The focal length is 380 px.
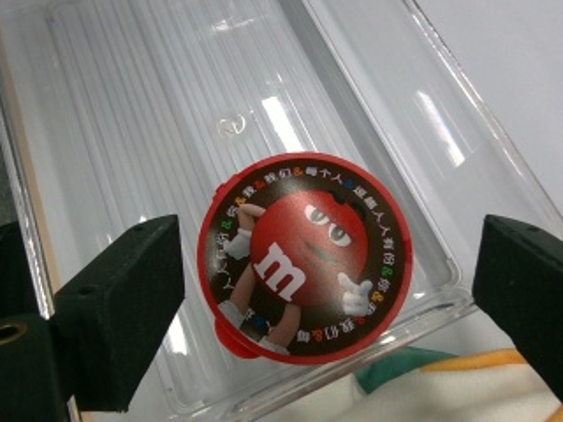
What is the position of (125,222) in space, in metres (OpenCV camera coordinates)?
(-0.079, 0.006, 0.198)

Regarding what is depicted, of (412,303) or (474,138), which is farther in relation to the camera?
(474,138)

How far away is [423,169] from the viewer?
20.4 cm

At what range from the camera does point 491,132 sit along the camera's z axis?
0.211 meters

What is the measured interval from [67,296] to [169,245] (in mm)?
29

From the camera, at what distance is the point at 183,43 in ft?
0.761

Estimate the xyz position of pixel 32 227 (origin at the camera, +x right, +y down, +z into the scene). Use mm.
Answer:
(-126, 8, 197)

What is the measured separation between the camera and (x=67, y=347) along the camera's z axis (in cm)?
6.4

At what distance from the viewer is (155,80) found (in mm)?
224

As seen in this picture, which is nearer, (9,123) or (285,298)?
(285,298)

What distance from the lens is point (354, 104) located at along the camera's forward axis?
21.7 centimetres

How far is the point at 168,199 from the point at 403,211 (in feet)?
0.402

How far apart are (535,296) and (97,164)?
0.205m

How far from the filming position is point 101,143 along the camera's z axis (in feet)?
0.695

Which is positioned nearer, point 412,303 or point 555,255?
point 555,255

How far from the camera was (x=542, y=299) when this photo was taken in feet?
0.236

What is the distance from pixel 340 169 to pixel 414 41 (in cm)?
15.8

